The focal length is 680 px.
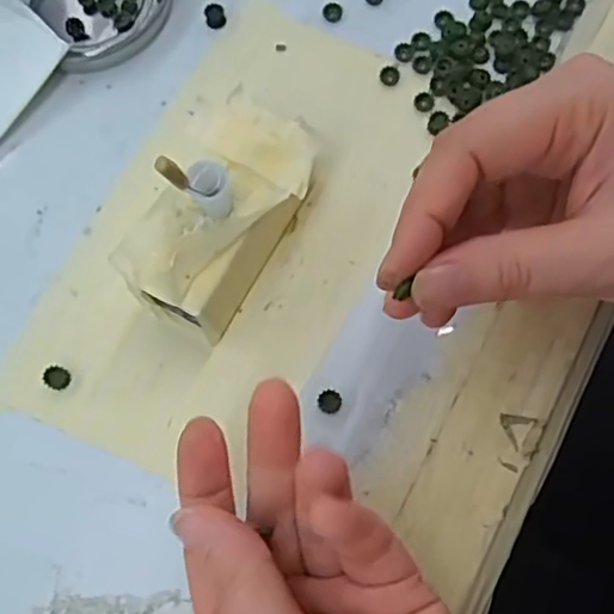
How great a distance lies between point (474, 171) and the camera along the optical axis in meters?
0.192

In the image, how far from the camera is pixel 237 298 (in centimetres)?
26.5

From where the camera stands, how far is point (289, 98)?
296mm

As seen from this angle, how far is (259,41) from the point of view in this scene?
306mm

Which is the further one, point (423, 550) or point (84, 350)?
point (84, 350)

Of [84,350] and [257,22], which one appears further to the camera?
[257,22]

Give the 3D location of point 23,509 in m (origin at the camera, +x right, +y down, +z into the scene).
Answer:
(-0.104, 0.075, 0.250)

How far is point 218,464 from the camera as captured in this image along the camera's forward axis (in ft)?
0.678

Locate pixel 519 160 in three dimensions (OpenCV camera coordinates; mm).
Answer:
(60, -40, 194)

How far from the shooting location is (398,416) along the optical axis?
0.815 ft

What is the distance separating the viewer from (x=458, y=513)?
23.5 centimetres

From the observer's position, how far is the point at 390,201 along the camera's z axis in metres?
0.276

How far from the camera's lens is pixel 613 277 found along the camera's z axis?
0.189m

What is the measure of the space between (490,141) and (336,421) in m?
0.112

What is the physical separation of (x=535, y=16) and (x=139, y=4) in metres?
0.169

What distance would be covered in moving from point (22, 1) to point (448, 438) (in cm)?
24.5

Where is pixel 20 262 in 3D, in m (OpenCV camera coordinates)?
(-0.114, -0.016, 0.284)

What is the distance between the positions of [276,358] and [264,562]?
0.092 m

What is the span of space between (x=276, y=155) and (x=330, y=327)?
0.214ft

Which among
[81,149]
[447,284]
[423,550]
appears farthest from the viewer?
[81,149]

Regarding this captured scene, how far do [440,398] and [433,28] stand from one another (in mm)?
158

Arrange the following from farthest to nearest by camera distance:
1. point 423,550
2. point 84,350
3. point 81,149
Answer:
point 81,149
point 84,350
point 423,550
